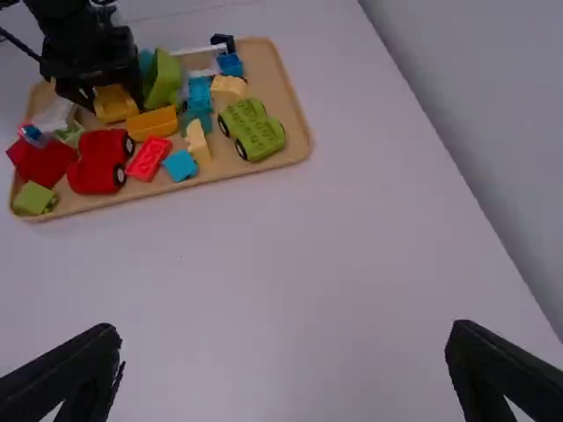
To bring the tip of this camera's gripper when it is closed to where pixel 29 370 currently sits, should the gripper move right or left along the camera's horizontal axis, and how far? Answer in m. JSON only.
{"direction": "left", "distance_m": 0.050}

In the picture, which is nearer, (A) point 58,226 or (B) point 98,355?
(B) point 98,355

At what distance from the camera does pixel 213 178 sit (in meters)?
0.424

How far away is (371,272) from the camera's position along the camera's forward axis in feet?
1.196

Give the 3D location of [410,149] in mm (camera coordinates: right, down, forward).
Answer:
(166, -86, 446)

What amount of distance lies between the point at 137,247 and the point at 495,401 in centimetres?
37.6

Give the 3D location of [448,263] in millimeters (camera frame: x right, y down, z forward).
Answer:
(177, 51, 366)

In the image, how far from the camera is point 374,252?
37.5cm

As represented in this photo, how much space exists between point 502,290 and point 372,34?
444 millimetres

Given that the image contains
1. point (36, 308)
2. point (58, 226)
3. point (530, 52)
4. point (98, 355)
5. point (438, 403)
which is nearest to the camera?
point (98, 355)

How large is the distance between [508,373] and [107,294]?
377 millimetres

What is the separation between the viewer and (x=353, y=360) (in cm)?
32.2

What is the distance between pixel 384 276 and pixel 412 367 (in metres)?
0.090

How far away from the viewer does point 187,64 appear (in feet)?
1.692

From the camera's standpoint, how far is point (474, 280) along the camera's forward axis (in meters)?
0.356

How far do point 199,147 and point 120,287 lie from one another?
7.22 inches

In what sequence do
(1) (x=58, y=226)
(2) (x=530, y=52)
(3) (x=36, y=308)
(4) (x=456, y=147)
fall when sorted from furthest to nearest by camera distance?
(4) (x=456, y=147)
(1) (x=58, y=226)
(3) (x=36, y=308)
(2) (x=530, y=52)

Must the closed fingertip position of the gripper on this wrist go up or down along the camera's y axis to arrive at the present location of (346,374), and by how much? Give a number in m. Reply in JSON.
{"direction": "down", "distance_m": 0.112}

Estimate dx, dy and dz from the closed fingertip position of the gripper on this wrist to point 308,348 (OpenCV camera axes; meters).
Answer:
(0.024, 0.092, 0.233)

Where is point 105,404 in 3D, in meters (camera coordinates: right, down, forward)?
(-0.045, 0.049, 0.087)

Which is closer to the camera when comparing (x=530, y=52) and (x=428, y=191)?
(x=530, y=52)

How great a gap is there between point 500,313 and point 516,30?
278 millimetres

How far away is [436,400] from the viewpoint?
0.302 m

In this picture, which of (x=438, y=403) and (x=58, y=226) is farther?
(x=58, y=226)

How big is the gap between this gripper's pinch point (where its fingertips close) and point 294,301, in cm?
26.2

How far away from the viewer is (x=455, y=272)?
36.1 cm

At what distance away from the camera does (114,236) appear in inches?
15.62
